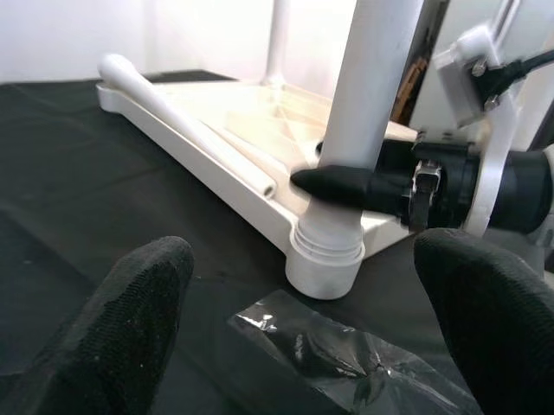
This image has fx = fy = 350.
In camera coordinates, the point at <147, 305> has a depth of 0.071 metres.
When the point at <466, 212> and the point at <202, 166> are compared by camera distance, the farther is the point at <202, 166>.
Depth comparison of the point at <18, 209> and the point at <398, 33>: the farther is the point at <18, 209>.
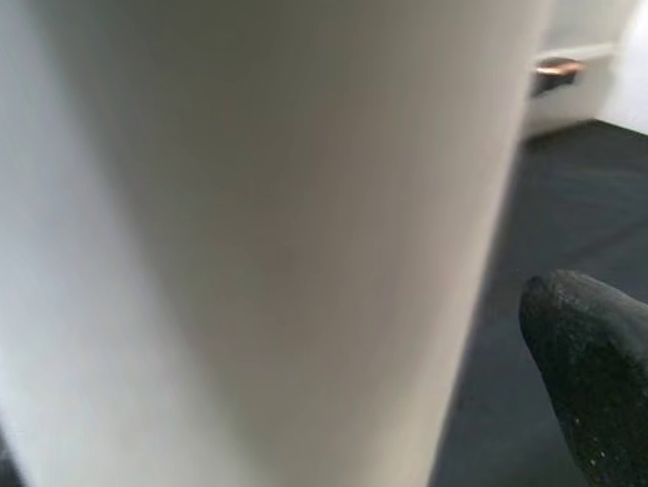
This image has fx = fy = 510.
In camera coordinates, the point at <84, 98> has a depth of 0.062 metres.
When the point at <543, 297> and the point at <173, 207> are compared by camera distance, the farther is the point at <543, 297>.
